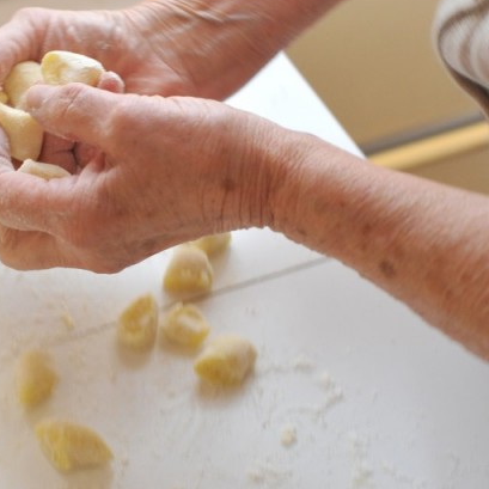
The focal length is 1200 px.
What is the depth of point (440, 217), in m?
0.44
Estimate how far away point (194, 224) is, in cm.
48.4
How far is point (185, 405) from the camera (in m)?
0.52
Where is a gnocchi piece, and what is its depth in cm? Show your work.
Position in the image: (72, 445)
Endpoints: (35, 432), (110, 459)
Span in the image = √((110 − 35)² + (459 − 432)²) = 80 px
True span ≈ 3.3 cm
Distance from the camera = focal length × true span ÷ span in the image = 1200 × 3.3 ÷ 80 = 49.5 cm
